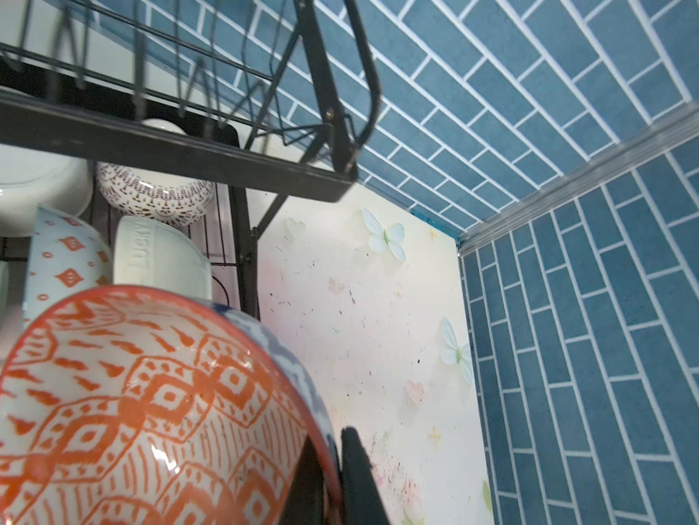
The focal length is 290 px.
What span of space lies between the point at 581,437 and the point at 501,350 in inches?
6.82

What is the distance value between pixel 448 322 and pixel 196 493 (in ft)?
1.70

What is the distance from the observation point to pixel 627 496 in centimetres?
39.9

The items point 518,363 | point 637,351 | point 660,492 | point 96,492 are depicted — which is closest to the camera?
point 96,492

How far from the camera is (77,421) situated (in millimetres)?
100

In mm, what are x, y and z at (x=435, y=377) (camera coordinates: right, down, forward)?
(142, 179, 496)

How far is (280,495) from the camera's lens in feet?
0.36

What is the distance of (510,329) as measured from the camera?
1.982 ft

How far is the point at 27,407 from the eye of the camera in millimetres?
88

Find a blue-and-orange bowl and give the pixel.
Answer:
(147, 409)

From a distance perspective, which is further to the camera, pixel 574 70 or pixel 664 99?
pixel 664 99

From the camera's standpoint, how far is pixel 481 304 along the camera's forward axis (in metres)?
0.67

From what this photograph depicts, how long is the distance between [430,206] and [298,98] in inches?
13.68

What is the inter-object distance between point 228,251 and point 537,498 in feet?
1.92

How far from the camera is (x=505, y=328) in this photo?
0.61 meters

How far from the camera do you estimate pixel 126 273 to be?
0.19 m

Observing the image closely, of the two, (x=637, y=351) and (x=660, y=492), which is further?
(x=637, y=351)

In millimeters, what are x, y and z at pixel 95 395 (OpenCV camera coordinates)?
(-97, 47, 104)

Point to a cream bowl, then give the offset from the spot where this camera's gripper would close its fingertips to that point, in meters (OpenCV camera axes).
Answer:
(161,259), offset (-0.127, -0.056, 0.111)
